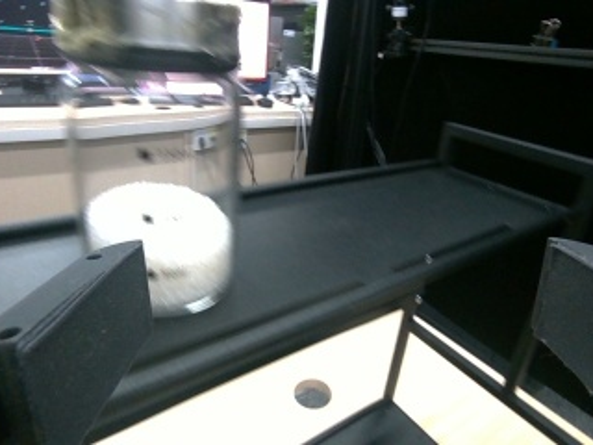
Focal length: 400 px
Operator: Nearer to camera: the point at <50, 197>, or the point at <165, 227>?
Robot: point at <165, 227>
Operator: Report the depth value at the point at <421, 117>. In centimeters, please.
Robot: 130.9
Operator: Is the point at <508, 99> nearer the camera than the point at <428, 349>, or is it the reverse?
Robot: point at <428, 349>
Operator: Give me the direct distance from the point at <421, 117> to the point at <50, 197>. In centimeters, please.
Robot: 127.3
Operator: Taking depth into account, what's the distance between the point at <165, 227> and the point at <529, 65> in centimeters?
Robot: 115.8
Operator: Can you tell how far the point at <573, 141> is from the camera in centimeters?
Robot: 96.2
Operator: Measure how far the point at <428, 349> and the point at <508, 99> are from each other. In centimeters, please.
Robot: 82.1
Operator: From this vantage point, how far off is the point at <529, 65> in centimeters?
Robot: 103.7
